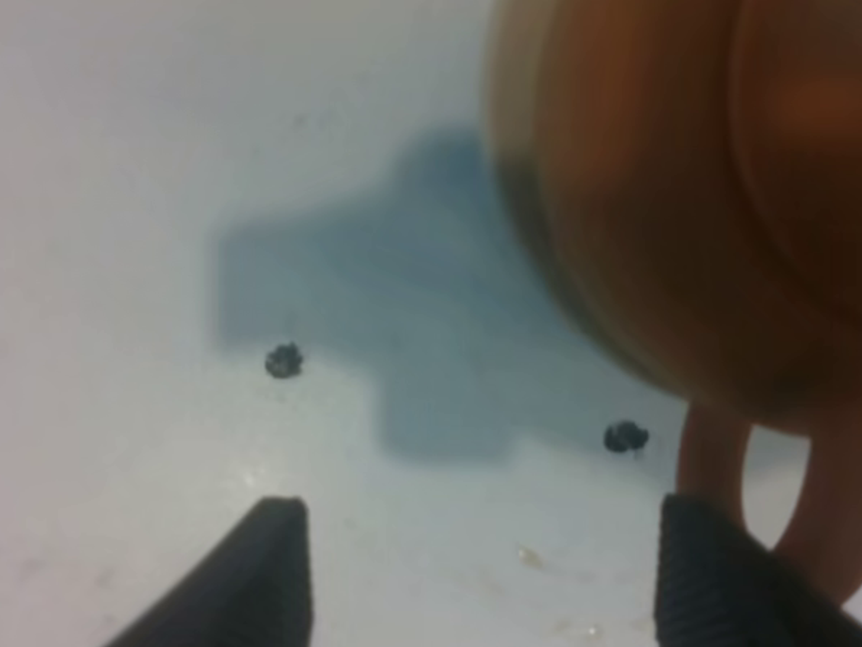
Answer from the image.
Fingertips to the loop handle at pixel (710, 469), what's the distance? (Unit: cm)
5.7
